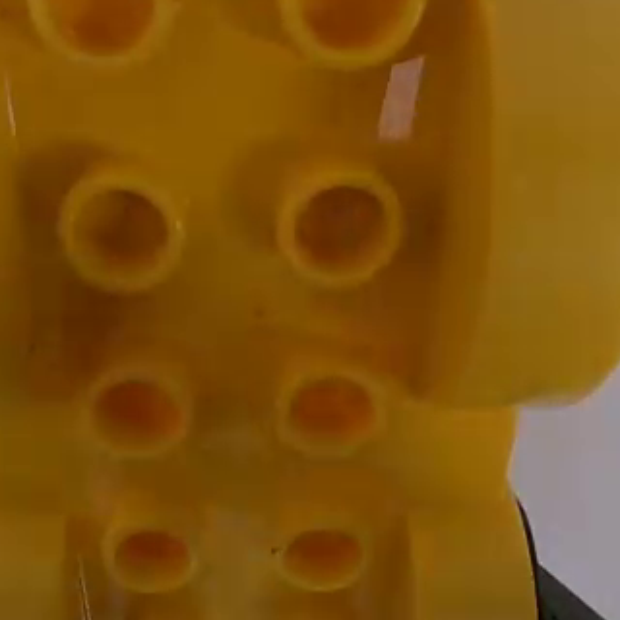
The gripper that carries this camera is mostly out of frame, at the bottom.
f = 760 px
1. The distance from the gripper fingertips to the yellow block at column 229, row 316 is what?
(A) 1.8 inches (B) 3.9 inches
A
